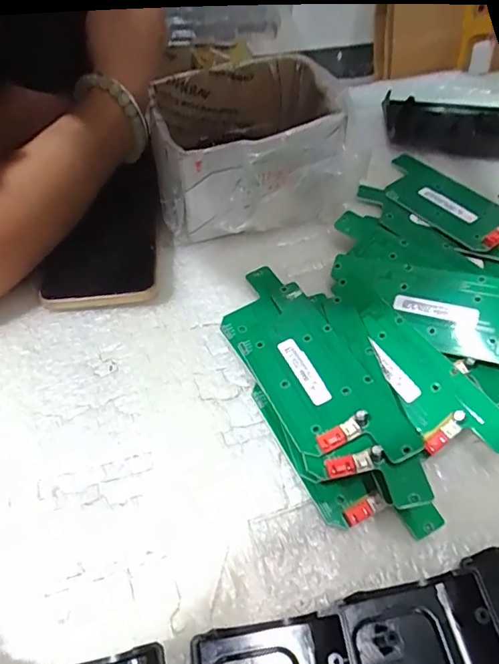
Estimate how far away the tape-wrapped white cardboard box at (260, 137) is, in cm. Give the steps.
Edge pixels: (152, 147), (344, 147)
True size ≈ 14.1 cm
Apparent size = 344 - 152 = 192 px
Focal length ≈ 510 px
Distance = focal length × true size / apparent size = 510 × 14.1 / 192 = 37.5 cm
